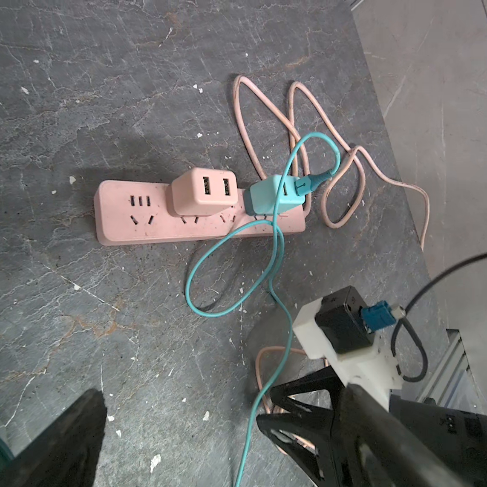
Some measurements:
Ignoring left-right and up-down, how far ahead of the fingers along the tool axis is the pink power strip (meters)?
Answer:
About 0.146m along the axis.
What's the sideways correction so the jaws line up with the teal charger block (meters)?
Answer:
0.034m right or so.
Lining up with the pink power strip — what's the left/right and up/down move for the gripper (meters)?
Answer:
Roughly 0.069m left and 0.014m up.
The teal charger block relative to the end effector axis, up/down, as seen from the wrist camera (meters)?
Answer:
Should be 0.004m up.
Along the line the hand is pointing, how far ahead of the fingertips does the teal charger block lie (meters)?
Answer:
Close to 0.195m.
